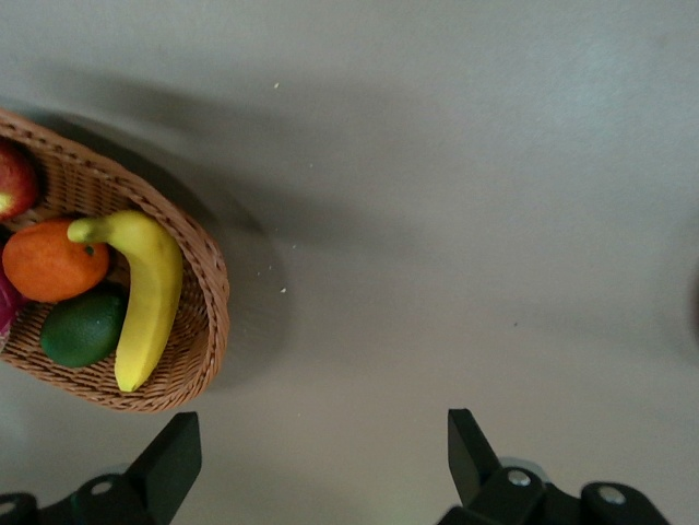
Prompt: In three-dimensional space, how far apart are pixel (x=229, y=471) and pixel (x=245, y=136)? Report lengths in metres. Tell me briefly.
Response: Straight-line distance, pixel (x=229, y=471) to pixel (x=245, y=136): 0.398 m.

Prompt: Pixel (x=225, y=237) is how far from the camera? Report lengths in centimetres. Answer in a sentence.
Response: In camera coordinates, pixel (x=225, y=237) has a depth of 38.9 cm.

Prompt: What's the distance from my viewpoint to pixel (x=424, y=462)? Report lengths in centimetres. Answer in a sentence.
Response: Pixel (x=424, y=462) is at a depth of 45.3 cm.

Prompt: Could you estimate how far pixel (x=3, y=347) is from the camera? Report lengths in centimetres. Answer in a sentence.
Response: From where the picture was taken, pixel (x=3, y=347) is about 38.2 cm away.

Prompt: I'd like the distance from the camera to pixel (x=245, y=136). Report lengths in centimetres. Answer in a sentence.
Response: Pixel (x=245, y=136) lies at roughly 34.9 cm from the camera.

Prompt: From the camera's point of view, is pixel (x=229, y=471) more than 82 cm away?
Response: No

